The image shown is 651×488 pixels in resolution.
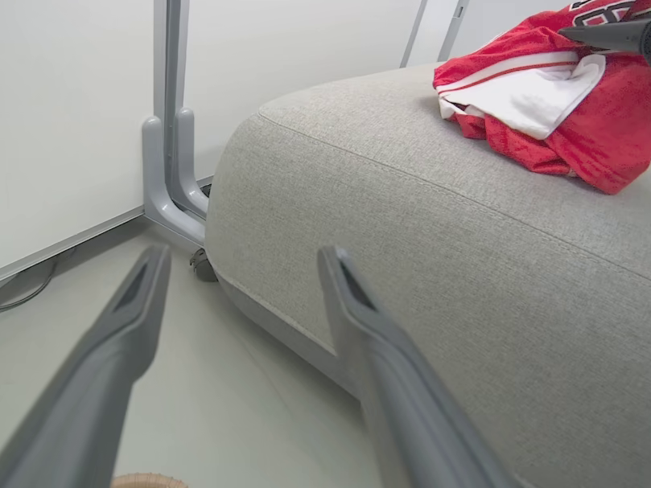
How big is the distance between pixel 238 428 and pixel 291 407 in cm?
7.7

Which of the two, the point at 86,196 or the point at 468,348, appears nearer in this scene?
the point at 468,348

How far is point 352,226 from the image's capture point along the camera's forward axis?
385 millimetres

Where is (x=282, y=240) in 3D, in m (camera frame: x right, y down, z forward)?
(-0.049, -0.004, 0.434)

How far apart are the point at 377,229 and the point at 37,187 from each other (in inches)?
17.50

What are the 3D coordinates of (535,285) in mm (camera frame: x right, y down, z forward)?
(156, 30, 327)

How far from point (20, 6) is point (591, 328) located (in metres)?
0.605

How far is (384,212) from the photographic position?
0.369m

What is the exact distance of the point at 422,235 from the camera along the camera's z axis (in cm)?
35.7

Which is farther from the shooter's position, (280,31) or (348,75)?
(348,75)

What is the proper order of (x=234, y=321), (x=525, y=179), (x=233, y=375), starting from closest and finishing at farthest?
(x=525, y=179)
(x=233, y=375)
(x=234, y=321)

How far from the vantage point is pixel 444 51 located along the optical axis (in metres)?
1.389

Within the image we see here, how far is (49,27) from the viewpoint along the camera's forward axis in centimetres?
39.2

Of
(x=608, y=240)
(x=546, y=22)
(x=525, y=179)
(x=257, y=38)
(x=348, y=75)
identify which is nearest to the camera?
(x=608, y=240)

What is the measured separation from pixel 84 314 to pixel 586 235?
0.606m

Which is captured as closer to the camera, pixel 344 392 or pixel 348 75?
pixel 344 392

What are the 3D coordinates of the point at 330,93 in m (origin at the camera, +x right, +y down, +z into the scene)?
(0.005, -0.184, 0.482)

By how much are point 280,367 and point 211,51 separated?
0.531 meters

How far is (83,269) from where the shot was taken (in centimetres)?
61.4

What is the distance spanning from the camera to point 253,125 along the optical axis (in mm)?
445

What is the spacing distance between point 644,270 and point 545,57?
211 millimetres

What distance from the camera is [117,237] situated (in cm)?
70.0

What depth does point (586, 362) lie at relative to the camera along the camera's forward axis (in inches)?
12.66
